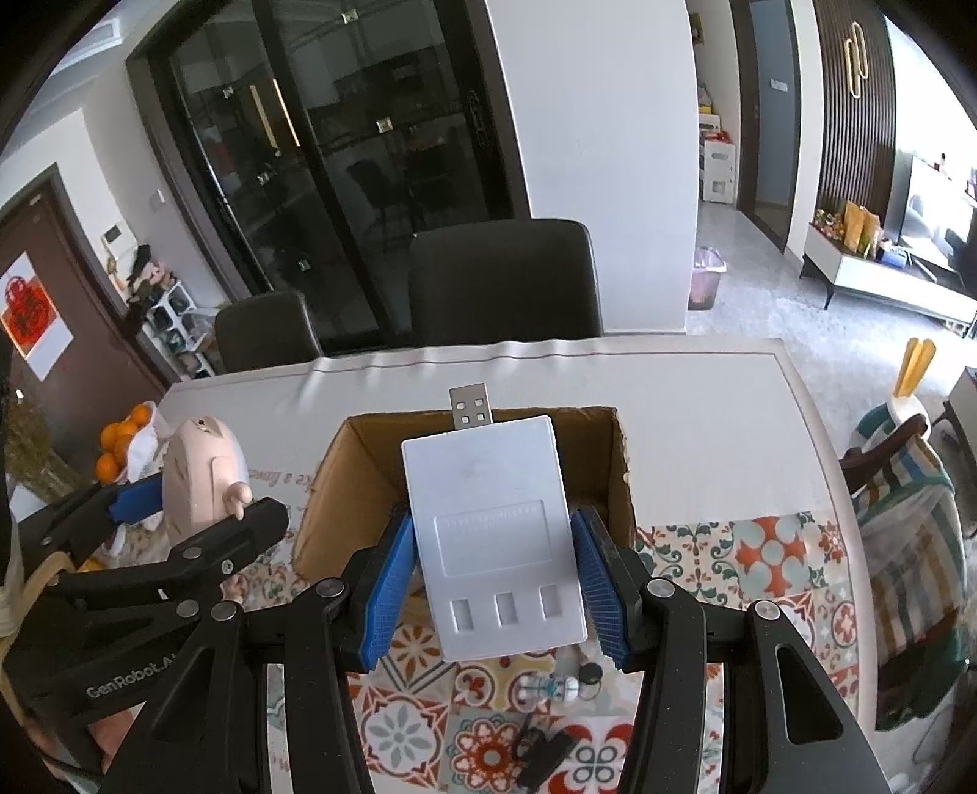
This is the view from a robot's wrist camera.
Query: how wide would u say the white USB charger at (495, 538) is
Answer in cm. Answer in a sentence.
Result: The white USB charger at (495, 538) measures 4.6 centimeters across.
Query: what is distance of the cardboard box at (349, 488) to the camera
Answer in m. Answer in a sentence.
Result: The cardboard box at (349, 488) appears at a camera distance of 0.306 meters.
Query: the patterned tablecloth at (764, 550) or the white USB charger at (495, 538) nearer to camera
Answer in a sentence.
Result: The nearer to the camera, of the patterned tablecloth at (764, 550) and the white USB charger at (495, 538), is the white USB charger.
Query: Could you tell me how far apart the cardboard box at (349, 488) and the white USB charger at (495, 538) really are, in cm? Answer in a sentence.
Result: The actual distance between the cardboard box at (349, 488) and the white USB charger at (495, 538) is close to 23.7 centimeters.
